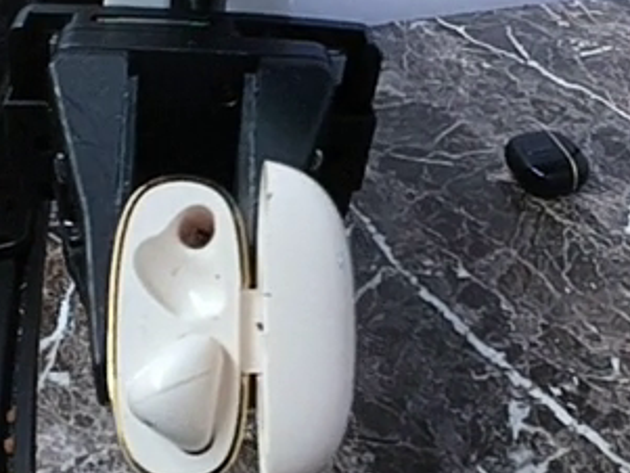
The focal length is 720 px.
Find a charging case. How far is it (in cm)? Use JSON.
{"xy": [222, 327], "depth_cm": 11.6}
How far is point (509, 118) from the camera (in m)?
0.501
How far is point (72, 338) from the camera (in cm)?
33.3
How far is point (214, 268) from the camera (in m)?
0.119
